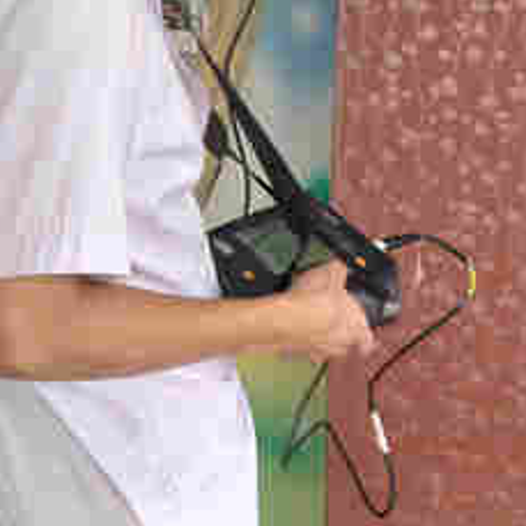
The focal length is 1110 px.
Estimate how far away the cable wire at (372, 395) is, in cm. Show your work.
Edge pixels: (457, 243), (359, 501)
Physical size ≈ 25.7 cm
Size in the image = √((457 − 359)² + (501 − 243)²) = 276 px
Distance from the camera = focal length × physical size / size in the image = 1110 × 25.7 / 276 = 103.4 cm
